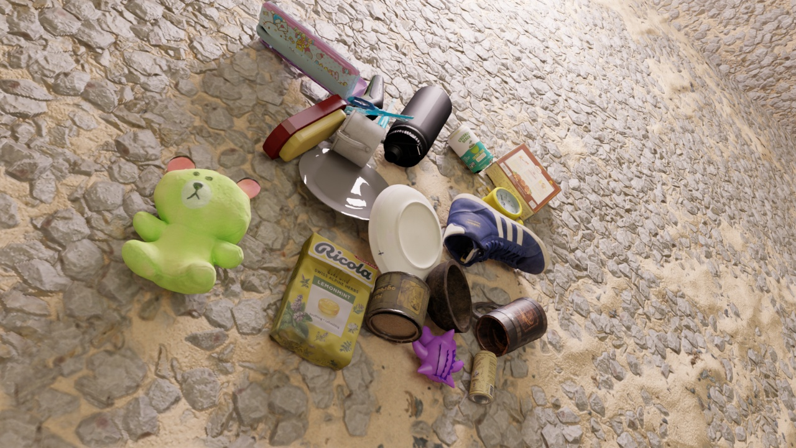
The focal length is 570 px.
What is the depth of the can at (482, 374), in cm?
93.8
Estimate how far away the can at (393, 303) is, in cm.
87.4
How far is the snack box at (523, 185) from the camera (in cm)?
127.5
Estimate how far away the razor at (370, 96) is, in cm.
111.4
